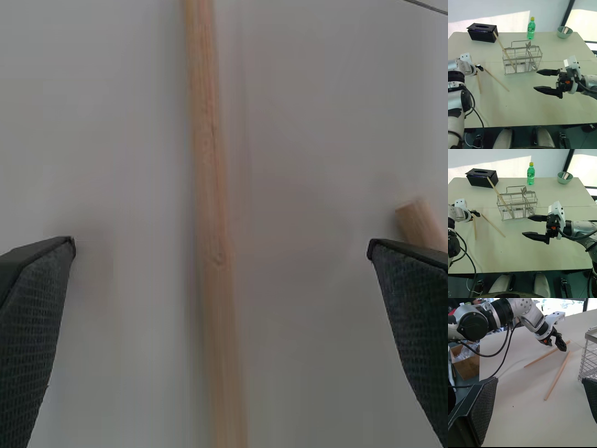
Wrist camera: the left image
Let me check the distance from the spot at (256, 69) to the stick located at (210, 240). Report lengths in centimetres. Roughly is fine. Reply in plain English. The vector from the spot at (256, 69) to the stick located at (210, 240) has a length of 5 centimetres.
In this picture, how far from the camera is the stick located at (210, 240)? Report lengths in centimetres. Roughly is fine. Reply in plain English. In camera coordinates, the stick located at (210, 240) has a depth of 11 centimetres.
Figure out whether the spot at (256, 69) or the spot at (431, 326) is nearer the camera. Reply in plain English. Looking at the spot at (431, 326) and the spot at (256, 69), what sits nearer the lens is the spot at (431, 326).
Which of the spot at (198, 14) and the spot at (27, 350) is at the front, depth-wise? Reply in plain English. Measured from the camera, the closer of the spot at (198, 14) and the spot at (27, 350) is the spot at (27, 350).
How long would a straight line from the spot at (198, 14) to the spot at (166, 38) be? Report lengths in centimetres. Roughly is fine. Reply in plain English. Straight-line distance, the spot at (198, 14) to the spot at (166, 38): 1 centimetre.
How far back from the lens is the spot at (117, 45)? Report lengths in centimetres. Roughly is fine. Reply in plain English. The spot at (117, 45) lies at roughly 11 centimetres from the camera.
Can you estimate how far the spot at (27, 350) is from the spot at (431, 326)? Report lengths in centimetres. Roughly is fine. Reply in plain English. The straight-line distance between the spot at (431, 326) and the spot at (27, 350) is 7 centimetres.
